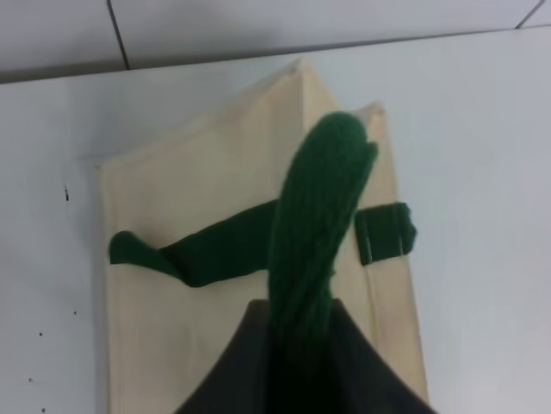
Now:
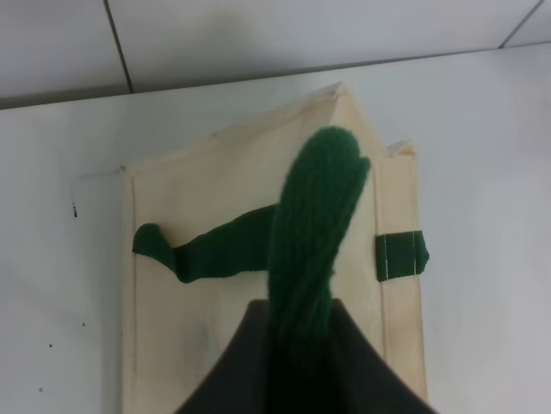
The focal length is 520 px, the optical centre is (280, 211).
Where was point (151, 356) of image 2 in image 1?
[147, 347]
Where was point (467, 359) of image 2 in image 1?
[474, 352]
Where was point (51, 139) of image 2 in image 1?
[43, 118]
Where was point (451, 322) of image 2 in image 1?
[458, 314]
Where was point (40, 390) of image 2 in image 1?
[31, 381]
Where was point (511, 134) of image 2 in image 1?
[525, 119]
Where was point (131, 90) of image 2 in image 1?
[127, 67]
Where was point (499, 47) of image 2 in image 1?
[515, 28]
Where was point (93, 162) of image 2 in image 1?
[88, 143]
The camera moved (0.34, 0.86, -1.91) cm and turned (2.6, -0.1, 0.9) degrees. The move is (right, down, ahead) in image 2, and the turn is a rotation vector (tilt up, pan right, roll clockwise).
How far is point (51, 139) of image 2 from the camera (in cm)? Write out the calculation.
Match in image 1: (43, 118)
Lens distortion: small
Without the rotation = (43, 118) rotated by (-2.6, 0.1, -0.9) degrees = (44, 146)
Disparity in x = 44 - 51 = -7 px, too small to triangulate
Depth ≈ 46.4 cm
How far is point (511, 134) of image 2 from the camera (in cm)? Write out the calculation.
Match in image 1: (525, 119)
Lens distortion: small
Without the rotation = (525, 119) rotated by (-2.6, 0.1, -0.9) degrees = (523, 139)
Disparity in x = 523 - 511 = 12 px
Pixels from centre = 523 - 280 = 243 px
Depth = (focal length × move right - pixels from centre × move ahead) / disparity = (520 × 0.34 - 243 × (-1.91)) / 12 = (176.8 - (-464.13)) / 12 = 640.93 / 12 = 53.4 cm
